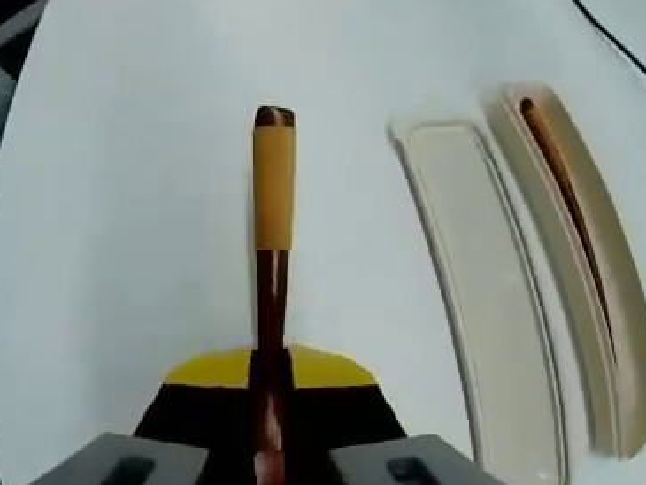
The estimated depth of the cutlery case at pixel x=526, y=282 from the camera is 17.6 centimeters.
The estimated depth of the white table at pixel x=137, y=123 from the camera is 16.8 centimeters.
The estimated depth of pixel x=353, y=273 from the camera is 16.3 centimeters.
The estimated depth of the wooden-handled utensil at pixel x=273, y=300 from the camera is 12.7 centimeters.
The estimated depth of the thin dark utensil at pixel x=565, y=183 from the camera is 19.1 centimeters.
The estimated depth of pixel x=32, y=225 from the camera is 14.1 centimeters.
